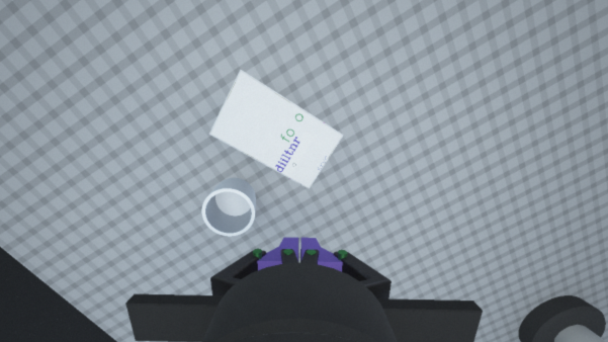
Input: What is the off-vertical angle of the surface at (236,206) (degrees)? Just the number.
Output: 90
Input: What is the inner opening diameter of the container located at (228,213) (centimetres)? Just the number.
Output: 3.6
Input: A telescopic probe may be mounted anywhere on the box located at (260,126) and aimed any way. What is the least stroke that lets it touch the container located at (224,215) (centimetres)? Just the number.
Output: 3.8
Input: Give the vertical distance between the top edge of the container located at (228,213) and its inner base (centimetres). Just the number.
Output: 3.0
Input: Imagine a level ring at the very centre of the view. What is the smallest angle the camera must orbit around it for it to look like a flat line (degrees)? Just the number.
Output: 74
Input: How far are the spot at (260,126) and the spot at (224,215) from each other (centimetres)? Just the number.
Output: 12.0
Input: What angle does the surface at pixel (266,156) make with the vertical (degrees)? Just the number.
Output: 89
